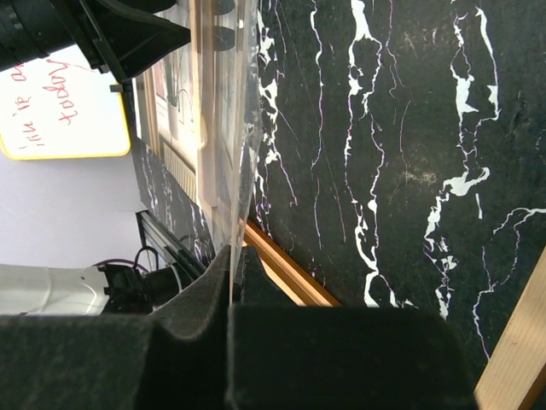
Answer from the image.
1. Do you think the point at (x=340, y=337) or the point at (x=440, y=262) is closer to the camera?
The closer one is the point at (x=340, y=337).
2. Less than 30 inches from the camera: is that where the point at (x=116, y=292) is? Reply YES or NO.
YES
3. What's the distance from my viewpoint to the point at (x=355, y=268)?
9.7 inches.
